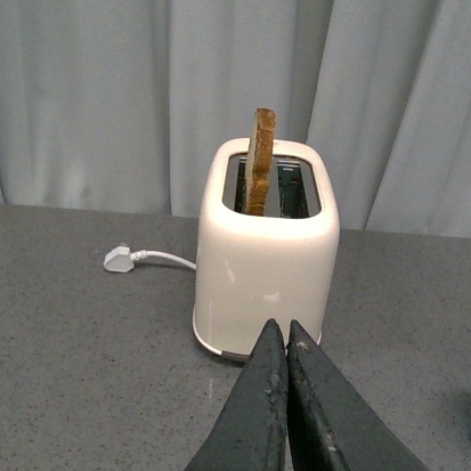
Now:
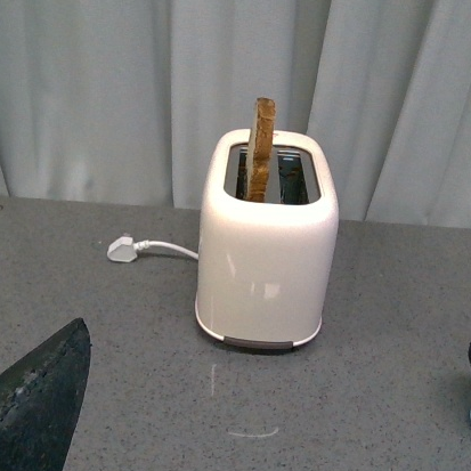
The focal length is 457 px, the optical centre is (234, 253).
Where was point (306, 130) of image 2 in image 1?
[306, 139]
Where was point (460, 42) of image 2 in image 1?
[462, 51]
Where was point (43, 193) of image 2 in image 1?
[40, 200]
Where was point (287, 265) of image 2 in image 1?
[287, 279]
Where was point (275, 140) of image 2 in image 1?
[275, 150]
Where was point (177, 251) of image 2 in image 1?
[174, 261]
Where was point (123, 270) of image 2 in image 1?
[120, 281]
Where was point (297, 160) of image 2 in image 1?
[296, 170]
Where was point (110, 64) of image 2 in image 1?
[107, 71]
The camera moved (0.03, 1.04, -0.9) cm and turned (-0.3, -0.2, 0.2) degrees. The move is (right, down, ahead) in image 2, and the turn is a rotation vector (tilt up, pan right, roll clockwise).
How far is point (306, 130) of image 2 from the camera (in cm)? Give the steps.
In image 1: (306, 139)
Lens distortion: small
With the camera's turn undone = (306, 139) rotated by (0.3, 0.2, -0.2) degrees = (307, 136)
Disparity in y = 136 - 130 = 6 px, too small to triangulate
Depth by eye ≈ 67.2 cm
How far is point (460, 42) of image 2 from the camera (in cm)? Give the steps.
In image 1: (462, 51)
Lens distortion: small
With the camera's turn undone = (462, 51) rotated by (0.3, 0.2, -0.2) degrees = (464, 47)
Disparity in y = 47 - 42 = 5 px, too small to triangulate
Depth by eye ≈ 56.7 cm
